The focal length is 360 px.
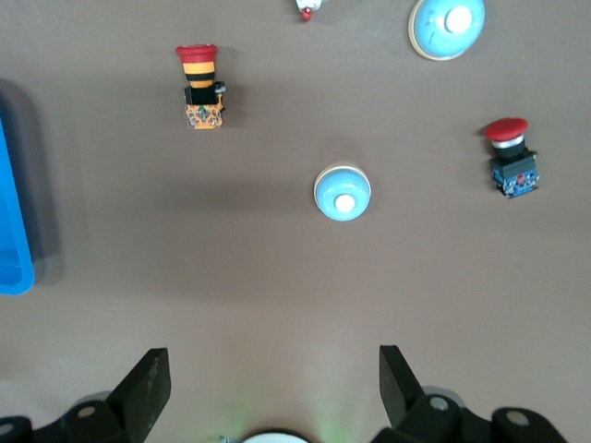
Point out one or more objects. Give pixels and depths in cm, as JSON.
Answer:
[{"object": "blue tray", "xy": [14, 268], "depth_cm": 46.2}, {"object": "red-capped push button", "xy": [510, 156], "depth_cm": 36.4}, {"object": "striped button", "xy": [201, 88], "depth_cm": 34.4}]

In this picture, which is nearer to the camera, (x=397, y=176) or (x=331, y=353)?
(x=397, y=176)

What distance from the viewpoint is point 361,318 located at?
1.606ft

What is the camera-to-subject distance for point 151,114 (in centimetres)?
38.3

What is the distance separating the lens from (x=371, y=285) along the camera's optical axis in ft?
1.530

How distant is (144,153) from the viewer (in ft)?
1.318

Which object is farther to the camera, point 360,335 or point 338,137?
point 360,335

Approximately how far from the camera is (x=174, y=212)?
431mm

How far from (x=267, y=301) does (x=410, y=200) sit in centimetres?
22.7

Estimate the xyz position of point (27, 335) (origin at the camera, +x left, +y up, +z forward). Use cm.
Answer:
(40.0, -16.7, 52.4)

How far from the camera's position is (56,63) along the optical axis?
1.194ft

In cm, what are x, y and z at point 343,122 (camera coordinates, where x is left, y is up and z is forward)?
(-4.8, 10.7, 38.1)

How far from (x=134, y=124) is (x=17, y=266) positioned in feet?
0.858

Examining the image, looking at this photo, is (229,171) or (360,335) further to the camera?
(360,335)

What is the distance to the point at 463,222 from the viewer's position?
424mm

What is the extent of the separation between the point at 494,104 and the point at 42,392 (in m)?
0.764

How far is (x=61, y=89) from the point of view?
1.230ft

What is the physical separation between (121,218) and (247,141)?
0.612 feet
